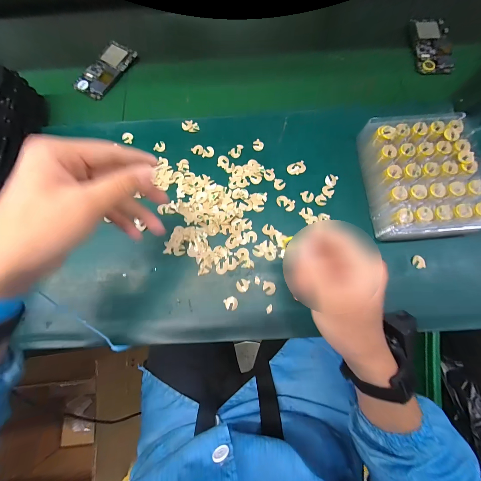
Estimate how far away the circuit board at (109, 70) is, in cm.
42.8
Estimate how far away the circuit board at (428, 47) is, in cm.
41.2
